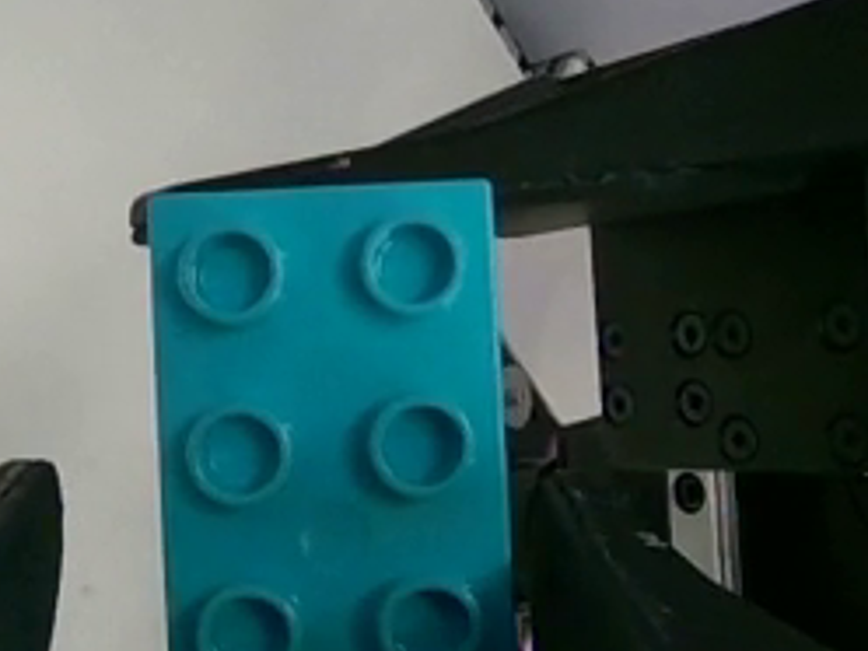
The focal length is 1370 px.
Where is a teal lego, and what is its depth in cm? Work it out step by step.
Position in the image: (330, 414)
Edges: (167, 544), (510, 528)
Size in pixels = sqrt((510 - 167)**2 + (544 - 528)**2) = 343 px
True size ~ 3.3 cm
Depth = focal length * true size / size in pixels = 1370 * 3.3 / 343 = 13.2 cm
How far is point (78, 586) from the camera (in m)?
0.439
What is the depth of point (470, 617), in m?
0.132
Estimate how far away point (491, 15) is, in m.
0.698
